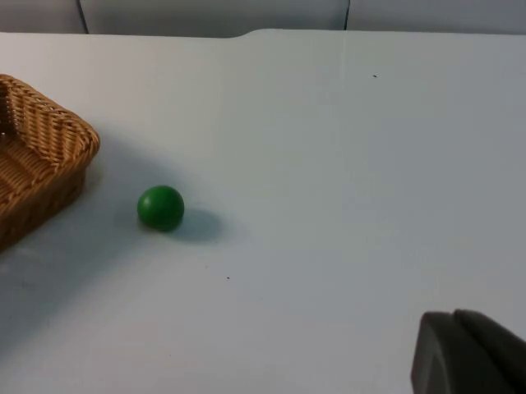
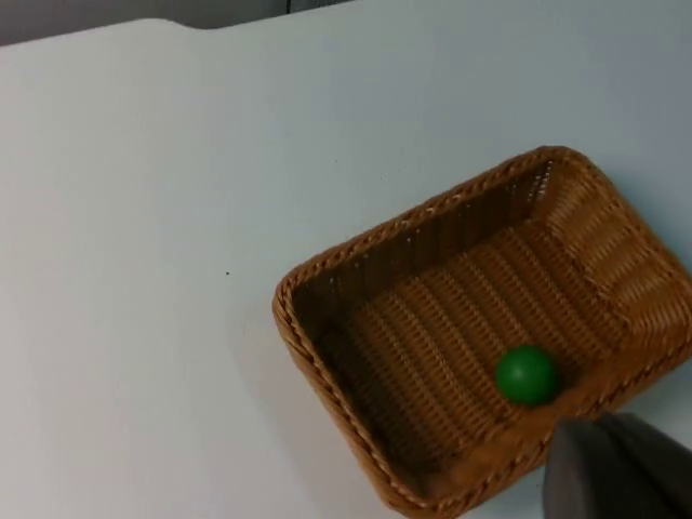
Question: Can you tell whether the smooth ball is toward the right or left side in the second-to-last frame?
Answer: Left

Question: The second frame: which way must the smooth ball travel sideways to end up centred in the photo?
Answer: Left

